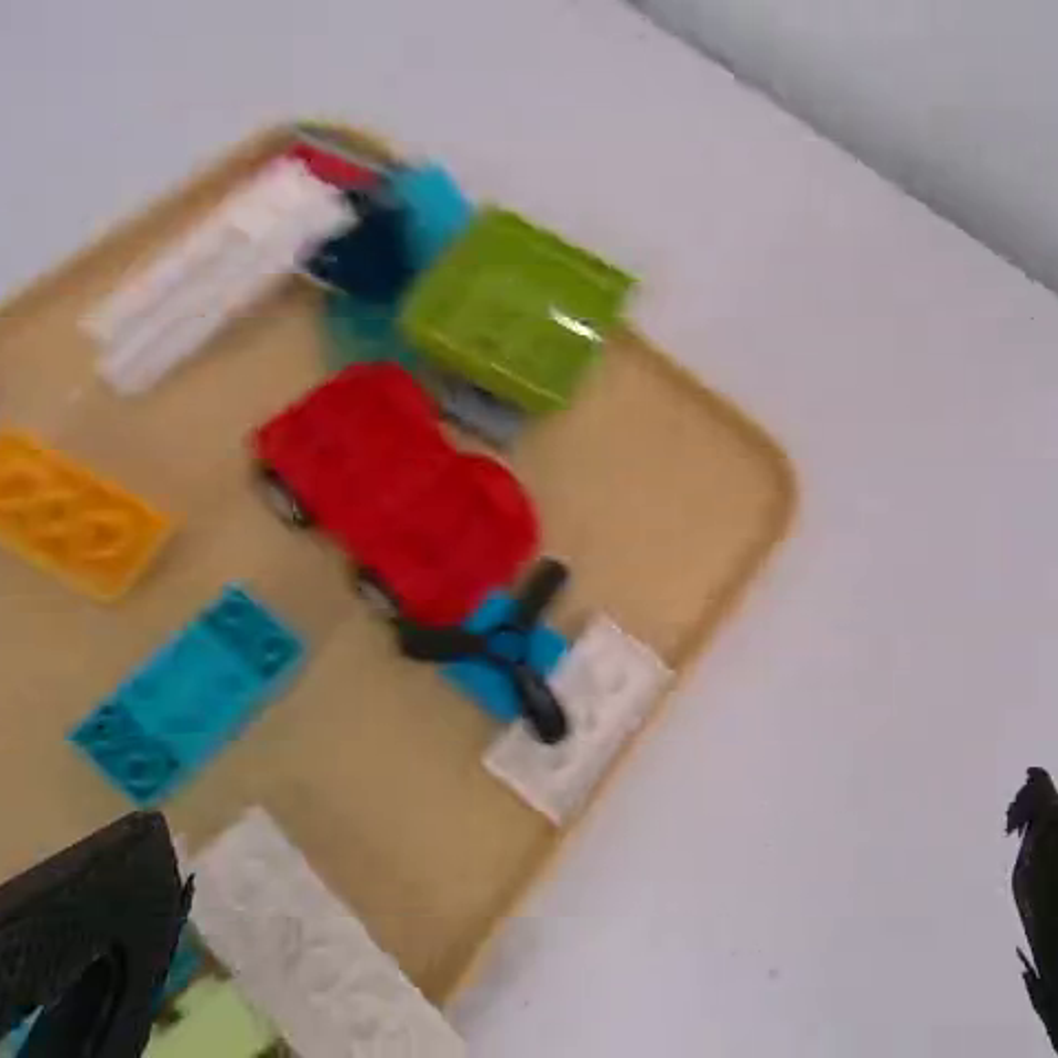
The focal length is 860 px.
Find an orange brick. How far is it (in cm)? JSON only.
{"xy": [58, 514], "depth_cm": 26.5}
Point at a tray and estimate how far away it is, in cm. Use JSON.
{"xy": [642, 452], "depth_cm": 33.8}
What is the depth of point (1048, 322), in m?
0.418
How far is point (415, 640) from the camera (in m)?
0.268
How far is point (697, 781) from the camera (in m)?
0.296
